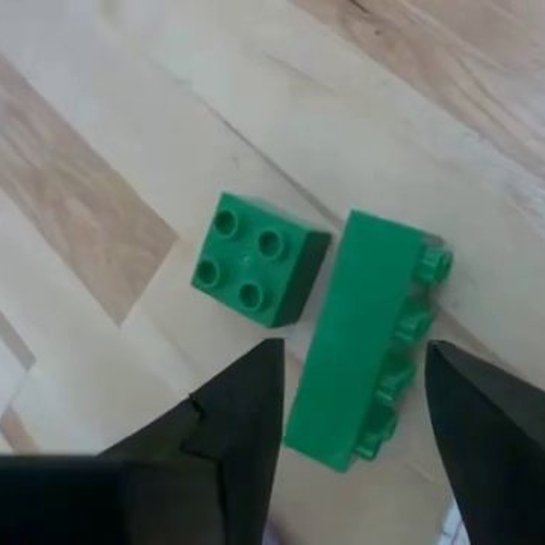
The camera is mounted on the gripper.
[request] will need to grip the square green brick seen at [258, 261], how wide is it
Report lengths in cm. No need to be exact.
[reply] 4 centimetres
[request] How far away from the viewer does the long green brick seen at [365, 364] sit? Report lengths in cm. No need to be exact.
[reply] 12 centimetres
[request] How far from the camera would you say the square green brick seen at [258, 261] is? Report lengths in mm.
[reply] 145 millimetres
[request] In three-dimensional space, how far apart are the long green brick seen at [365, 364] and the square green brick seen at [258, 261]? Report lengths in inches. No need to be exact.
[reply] 2 inches
